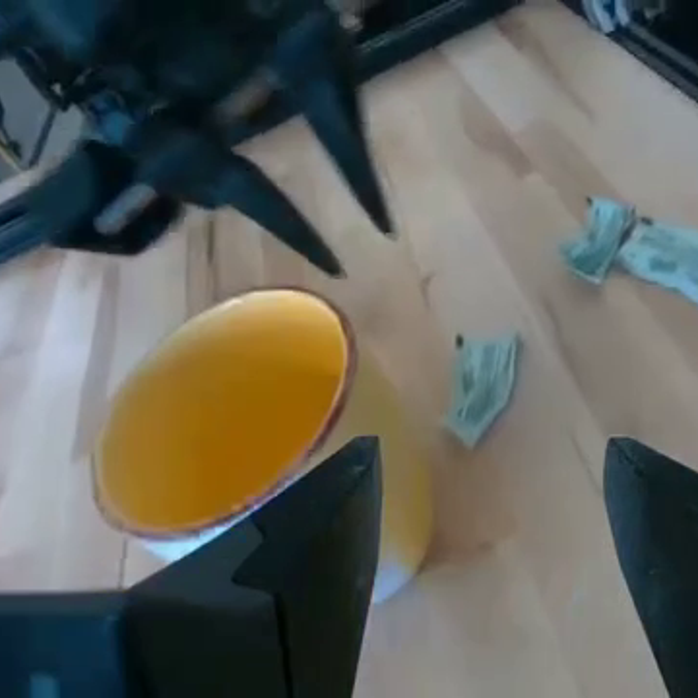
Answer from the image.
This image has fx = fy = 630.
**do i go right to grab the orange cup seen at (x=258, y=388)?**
nope

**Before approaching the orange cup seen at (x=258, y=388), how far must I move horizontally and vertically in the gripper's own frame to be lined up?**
left 0.072 metres, then down 0.029 metres

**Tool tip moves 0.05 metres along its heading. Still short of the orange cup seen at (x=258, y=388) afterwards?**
yep

